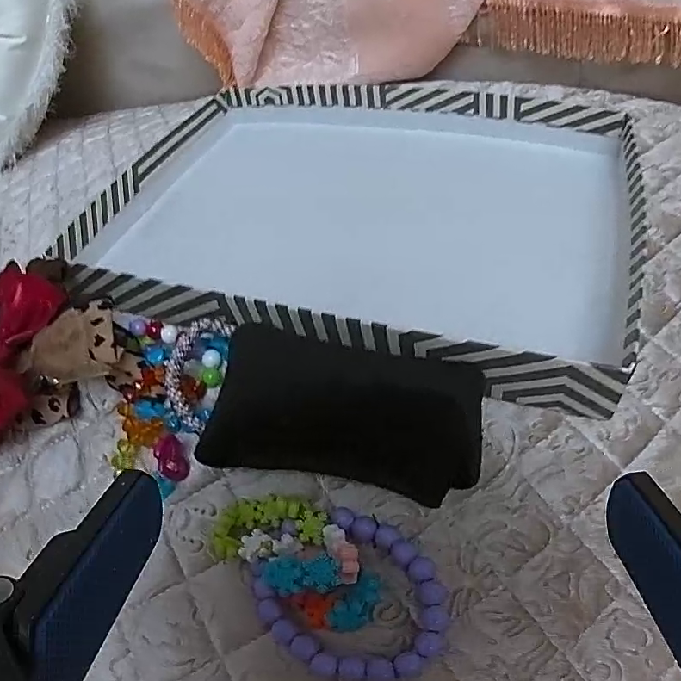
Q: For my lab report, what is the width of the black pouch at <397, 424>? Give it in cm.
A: Roughly 4.8 centimetres
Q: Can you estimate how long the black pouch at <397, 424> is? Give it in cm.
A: Roughly 9.9 centimetres
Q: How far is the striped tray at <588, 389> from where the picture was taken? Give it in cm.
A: Roughly 19.5 centimetres
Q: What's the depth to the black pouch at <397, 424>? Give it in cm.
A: Roughly 18.4 centimetres
